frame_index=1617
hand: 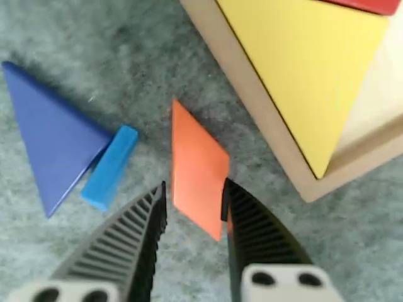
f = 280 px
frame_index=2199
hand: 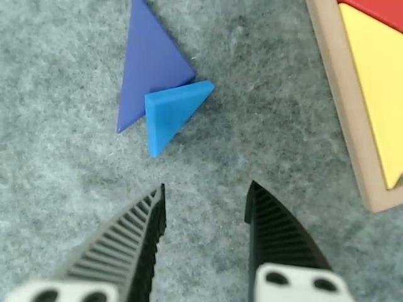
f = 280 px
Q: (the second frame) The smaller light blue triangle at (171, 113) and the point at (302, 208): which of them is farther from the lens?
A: the point at (302, 208)
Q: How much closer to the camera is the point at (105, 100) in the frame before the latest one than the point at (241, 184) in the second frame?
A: 3.5 cm
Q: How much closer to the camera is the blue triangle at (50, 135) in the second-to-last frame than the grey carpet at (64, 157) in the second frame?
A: 3.7 cm
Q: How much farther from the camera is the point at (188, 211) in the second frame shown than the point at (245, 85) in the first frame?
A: 4.5 cm
